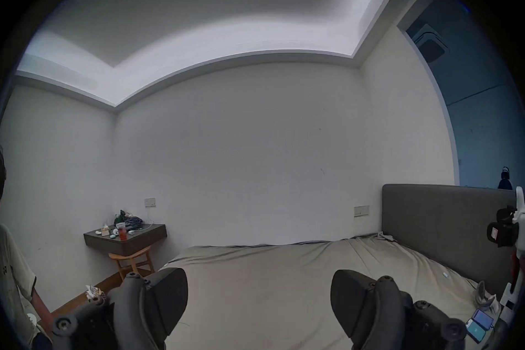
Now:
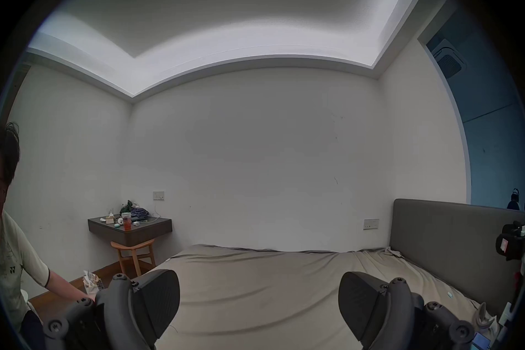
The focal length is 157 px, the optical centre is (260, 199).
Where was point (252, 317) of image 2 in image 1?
[252, 312]
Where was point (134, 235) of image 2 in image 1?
[131, 244]
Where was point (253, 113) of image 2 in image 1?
[236, 111]
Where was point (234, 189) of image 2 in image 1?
[223, 189]
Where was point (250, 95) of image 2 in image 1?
[232, 94]
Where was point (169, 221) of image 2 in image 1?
[163, 226]
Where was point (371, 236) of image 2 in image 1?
[363, 222]
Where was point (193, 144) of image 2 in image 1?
[180, 148]
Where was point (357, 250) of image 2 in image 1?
[350, 237]
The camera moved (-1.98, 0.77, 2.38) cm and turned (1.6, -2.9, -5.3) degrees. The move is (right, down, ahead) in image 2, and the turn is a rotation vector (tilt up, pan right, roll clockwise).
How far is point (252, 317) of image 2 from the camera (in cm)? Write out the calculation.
Same point in image 1: (252, 312)
Lens distortion: too large to triangulate
Depth ≈ 56.1 cm
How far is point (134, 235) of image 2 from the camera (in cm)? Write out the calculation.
Same point in image 1: (131, 244)
Lens distortion: too large to triangulate
Depth ≈ 101.0 cm
